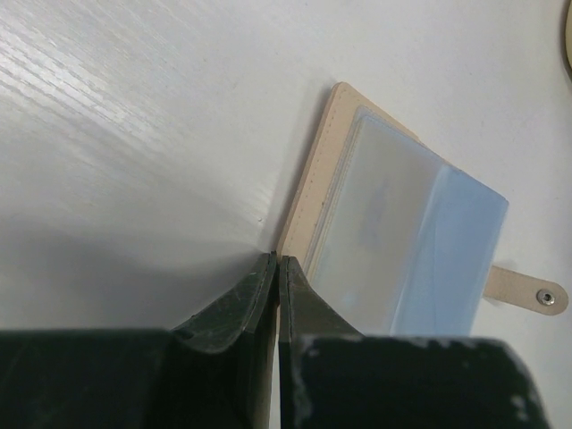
How far apart are the holder at (323, 179) and the point at (190, 213) in real space, point to point (cm)? Answer in a sentence.
Answer: The real-world distance between the holder at (323, 179) and the point at (190, 213) is approximately 5.4 centimetres.
Where along the depth axis is the point at (336, 287), counting from the camera (cm)? Answer in a sentence.
Answer: The point at (336, 287) sits 16.4 centimetres from the camera.
which one is more distant the blue card at (456, 251) or the holder at (323, 179)
Answer in a sentence.
Answer: Of the blue card at (456, 251) and the holder at (323, 179), the one with the larger depth is the blue card.
Please report the distance between the lens and the point at (147, 77). (in cm) Answer in a sentence.
Answer: The range from the camera to the point at (147, 77) is 12.3 centimetres.
How far off is the blue card at (456, 251) from the point at (242, 392) (cm)? Answer in a sentence.
Answer: The vector from the point at (242, 392) to the blue card at (456, 251) has a length of 17.4 centimetres.
